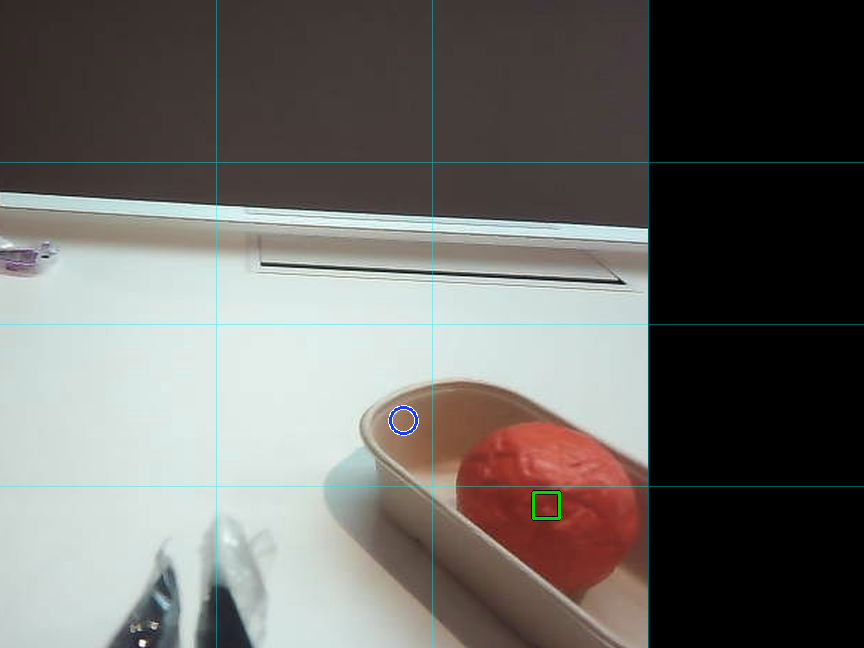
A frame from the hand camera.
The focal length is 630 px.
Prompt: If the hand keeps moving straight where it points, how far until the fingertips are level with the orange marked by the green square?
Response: About 13.1 cm along the axis.

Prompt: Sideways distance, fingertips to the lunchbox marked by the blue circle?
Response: That's 9.1 cm right.

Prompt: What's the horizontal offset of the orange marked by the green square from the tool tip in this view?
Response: Approximately 12.8 cm right.

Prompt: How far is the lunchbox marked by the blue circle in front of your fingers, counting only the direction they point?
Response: Roughly 22.3 cm ahead of the tips.

